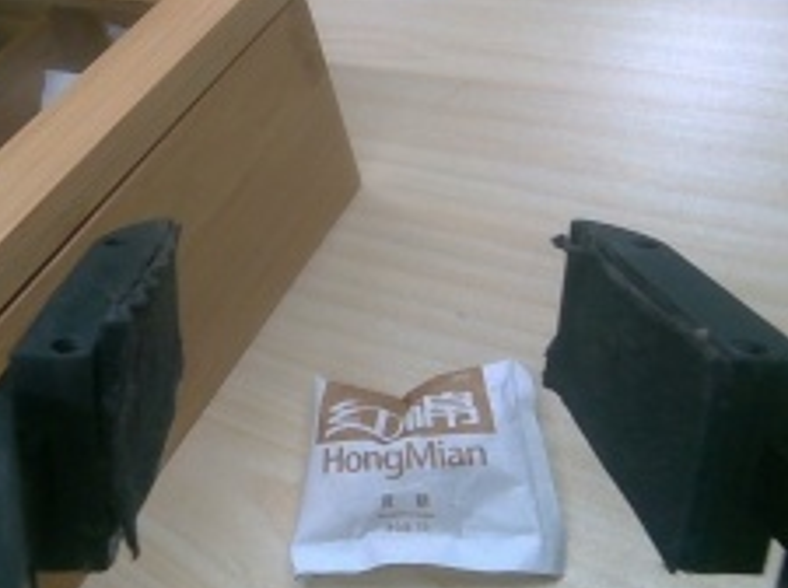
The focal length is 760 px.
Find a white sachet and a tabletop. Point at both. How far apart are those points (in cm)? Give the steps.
White sachet: pixel (429, 470), depth ≈ 16.7 cm
Tabletop: pixel (786, 134), depth ≈ 22.2 cm
Gap in the image plane ≈ 14.0 cm
Depth gap = 22.2 − 16.7 = 5.5 cm
Straight-line distance = √(gap in the image plane² + depth gap²) = √(14.0² + 5.5²) = 15.0 cm
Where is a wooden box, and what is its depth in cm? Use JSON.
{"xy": [85, 134], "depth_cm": 16.1}
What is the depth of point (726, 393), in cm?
6.8
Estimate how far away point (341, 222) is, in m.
0.245
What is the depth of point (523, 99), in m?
0.262
